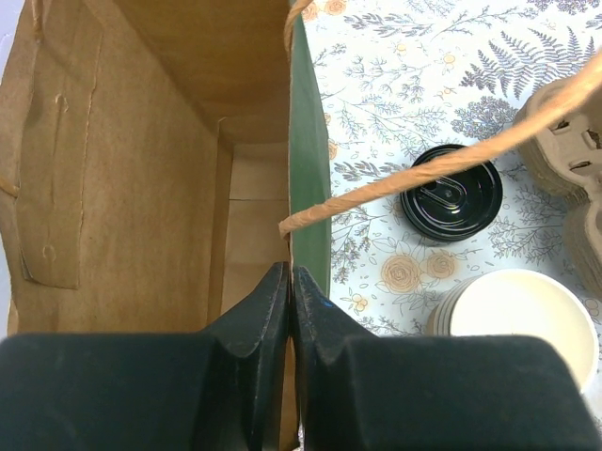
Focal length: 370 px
Prompt: how much deeper in the frame is the spot at pixel (x=521, y=94) than the spot at pixel (x=229, y=104)
Answer in centimeters. Roughly is fine.
Response: 10 centimetres

Prompt: Compare the depth of the spot at pixel (x=593, y=134) and the spot at pixel (x=539, y=41); which is closer to the camera?
Response: The spot at pixel (x=593, y=134)

Prompt: Camera distance of the spot at pixel (x=410, y=361)? Answer in centimeters. Roughly is fine.
Response: 3 centimetres

